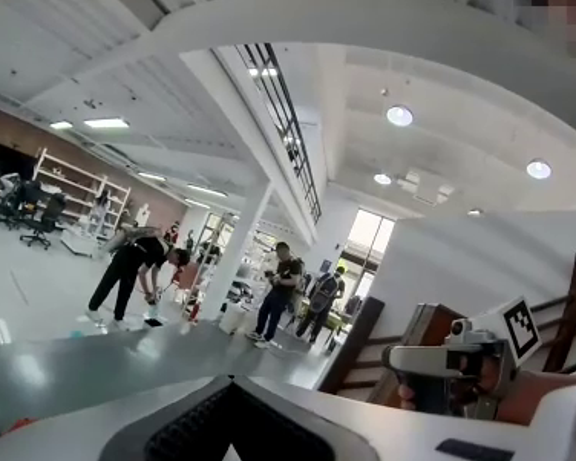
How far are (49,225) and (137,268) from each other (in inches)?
117.11

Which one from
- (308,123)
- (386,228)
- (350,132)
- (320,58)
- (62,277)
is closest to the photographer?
(62,277)

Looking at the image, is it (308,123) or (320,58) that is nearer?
(320,58)

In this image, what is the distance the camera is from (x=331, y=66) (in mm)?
4623

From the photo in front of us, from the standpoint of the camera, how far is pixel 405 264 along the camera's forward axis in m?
2.06

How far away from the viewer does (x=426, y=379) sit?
207 mm

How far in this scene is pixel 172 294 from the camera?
4.51m

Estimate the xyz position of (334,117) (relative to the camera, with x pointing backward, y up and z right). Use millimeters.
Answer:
(-6031, 2955, 1292)

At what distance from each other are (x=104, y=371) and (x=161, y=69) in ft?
9.39

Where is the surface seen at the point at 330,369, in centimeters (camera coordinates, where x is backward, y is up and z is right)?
(-186.1, -120.3, 42.0)

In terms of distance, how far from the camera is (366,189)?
8100 millimetres

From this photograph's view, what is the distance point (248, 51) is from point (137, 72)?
1272 millimetres

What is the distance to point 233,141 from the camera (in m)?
2.67

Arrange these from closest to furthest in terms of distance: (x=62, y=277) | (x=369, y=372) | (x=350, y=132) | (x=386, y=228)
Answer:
1. (x=369, y=372)
2. (x=62, y=277)
3. (x=350, y=132)
4. (x=386, y=228)

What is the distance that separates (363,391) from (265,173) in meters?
2.89

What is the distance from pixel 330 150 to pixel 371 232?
10.678 ft

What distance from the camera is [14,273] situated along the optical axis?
171.1cm

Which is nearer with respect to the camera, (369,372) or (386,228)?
(369,372)

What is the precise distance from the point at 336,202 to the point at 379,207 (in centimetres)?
149.7

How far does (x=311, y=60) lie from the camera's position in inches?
156.06

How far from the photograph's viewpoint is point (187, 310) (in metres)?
3.81

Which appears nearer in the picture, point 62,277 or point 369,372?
point 369,372

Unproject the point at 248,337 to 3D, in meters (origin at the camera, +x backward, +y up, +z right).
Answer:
(-3.294, -1.650, -0.553)
